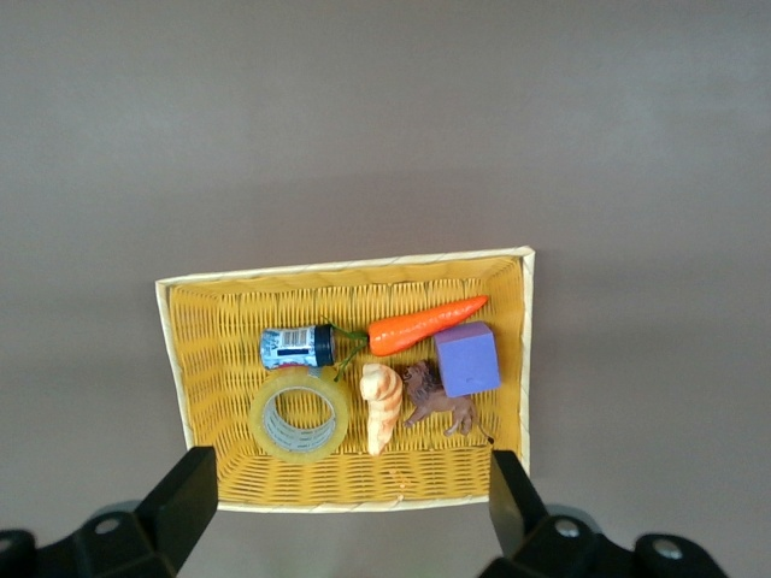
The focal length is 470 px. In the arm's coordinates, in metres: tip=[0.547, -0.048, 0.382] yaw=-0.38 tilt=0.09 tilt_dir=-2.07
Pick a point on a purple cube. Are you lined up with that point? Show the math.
Purple cube: at (464, 346)
Going straight down, the gripper lands at: (378, 278)
Error right in the image ~ 0.090 m
Error up in the image ~ -0.069 m
Image right, in the arm's axes = (cos(yaw), sin(yaw)) = (cos(-0.38), sin(-0.38)) = (0.929, -0.371)
Image up, in the arm's axes = (-sin(yaw), cos(yaw)) = (0.371, 0.929)
Move = error right * image right + error up * image up = 0.090 * (0.929, -0.371) + (-0.069) * (0.371, 0.929) = (0.058, -0.097) m
Goal = tip + move = (0.547, -0.048) + (0.058, -0.097) = (0.605, -0.145) m
Length of the move = sqrt(0.058**2 + (-0.097)**2) = 0.113 m
Lined up (within 0.02 m)? 0.113 >= 0.02, so no
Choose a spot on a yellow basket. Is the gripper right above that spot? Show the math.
Yellow basket: at (215, 313)
Going straight down, the gripper lands at: (378, 278)
Error right in the image ~ -0.192 m
Error up in the image ~ -0.043 m
Image right, in the arm's axes = (cos(yaw), sin(yaw)) = (cos(-0.38), sin(-0.38)) = (0.929, -0.371)
Image up, in the arm's axes = (-sin(yaw), cos(yaw)) = (0.371, 0.929)
Move = error right * image right + error up * image up = -0.192 * (0.929, -0.371) + (-0.043) * (0.371, 0.929) = (-0.194, 0.031) m
Goal = tip + move = (0.547, -0.048) + (-0.194, 0.031) = (0.353, -0.017) m
Length of the move = sqrt((-0.194)**2 + 0.031**2) = 0.196 m
Lined up (within 0.02 m)? 0.196 >= 0.02, so no
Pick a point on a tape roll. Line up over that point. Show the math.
Tape roll: at (293, 444)
Going straight down, the gripper lands at: (378, 278)
Error right in the image ~ -0.103 m
Error up in the image ~ -0.194 m
Image right, in the arm's axes = (cos(yaw), sin(yaw)) = (cos(-0.38), sin(-0.38)) = (0.929, -0.371)
Image up, in the arm's axes = (-sin(yaw), cos(yaw)) = (0.371, 0.929)
Move = error right * image right + error up * image up = -0.103 * (0.929, -0.371) + (-0.194) * (0.371, 0.929) = (-0.168, -0.142) m
Goal = tip + move = (0.547, -0.048) + (-0.168, -0.142) = (0.379, -0.190) m
Length of the move = sqrt((-0.168)**2 + (-0.142)**2) = 0.220 m
Lined up before the move (within 0.02 m)? 0.220 >= 0.02, so no
